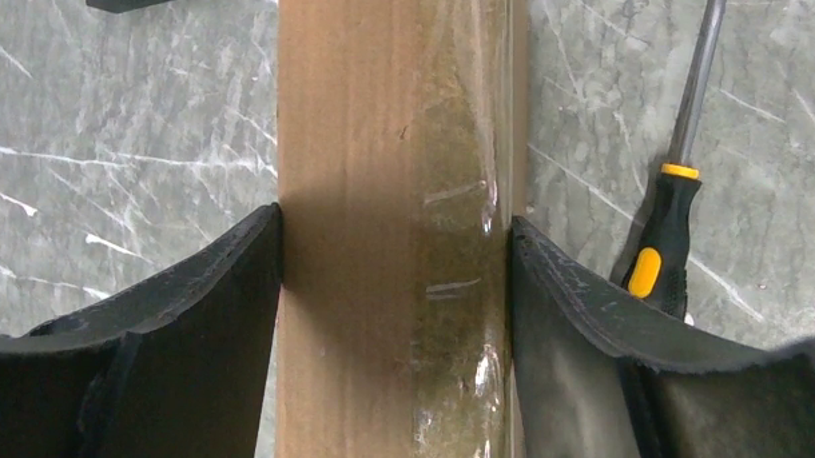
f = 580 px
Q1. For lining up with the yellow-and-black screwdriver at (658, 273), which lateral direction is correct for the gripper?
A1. Right

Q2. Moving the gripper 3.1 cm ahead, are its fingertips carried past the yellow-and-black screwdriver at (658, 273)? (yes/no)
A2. No

